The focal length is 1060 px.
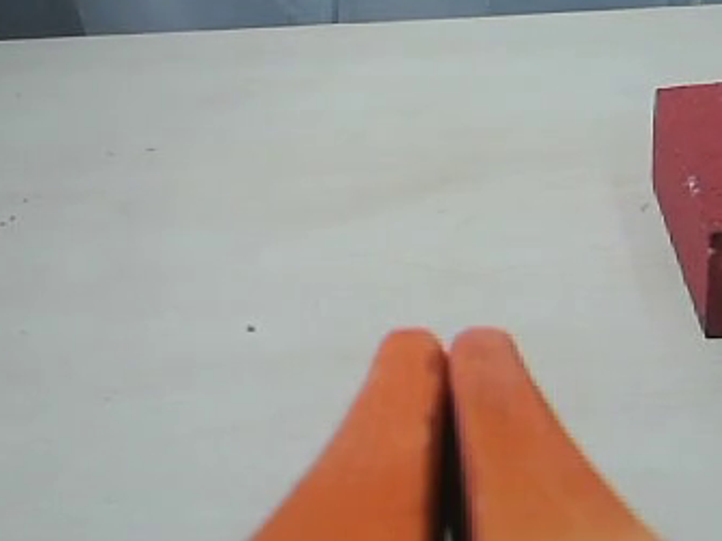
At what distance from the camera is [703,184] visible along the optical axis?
40.0 centimetres

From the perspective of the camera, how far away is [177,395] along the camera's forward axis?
0.408 meters

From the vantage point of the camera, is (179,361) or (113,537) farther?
(179,361)

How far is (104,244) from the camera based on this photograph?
1.624 feet

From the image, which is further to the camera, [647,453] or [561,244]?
[561,244]

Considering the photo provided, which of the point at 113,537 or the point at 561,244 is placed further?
the point at 561,244

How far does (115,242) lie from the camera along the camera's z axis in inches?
19.52

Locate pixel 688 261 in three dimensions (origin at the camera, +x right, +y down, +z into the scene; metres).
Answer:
(0.129, -0.003, 0.414)

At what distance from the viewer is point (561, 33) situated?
0.628 m

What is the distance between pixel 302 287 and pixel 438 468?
361 mm

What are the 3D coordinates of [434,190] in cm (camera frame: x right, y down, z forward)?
(3.5, -3.8, 50.2)

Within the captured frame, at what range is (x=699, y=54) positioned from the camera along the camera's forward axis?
58.7cm

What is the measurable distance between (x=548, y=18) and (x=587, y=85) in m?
0.094

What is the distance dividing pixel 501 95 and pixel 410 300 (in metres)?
0.181

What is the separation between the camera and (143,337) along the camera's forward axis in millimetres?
438

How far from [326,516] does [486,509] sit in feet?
0.039

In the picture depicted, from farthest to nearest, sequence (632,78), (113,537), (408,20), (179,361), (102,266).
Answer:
(408,20) → (632,78) → (102,266) → (179,361) → (113,537)

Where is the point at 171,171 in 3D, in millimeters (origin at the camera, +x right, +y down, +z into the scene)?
(-96, -50, 543)

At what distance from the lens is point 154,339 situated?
436mm

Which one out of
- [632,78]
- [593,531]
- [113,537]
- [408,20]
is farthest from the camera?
[408,20]

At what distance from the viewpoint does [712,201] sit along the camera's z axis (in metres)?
0.390

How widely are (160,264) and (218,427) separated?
0.362 ft

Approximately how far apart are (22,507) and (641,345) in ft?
0.731
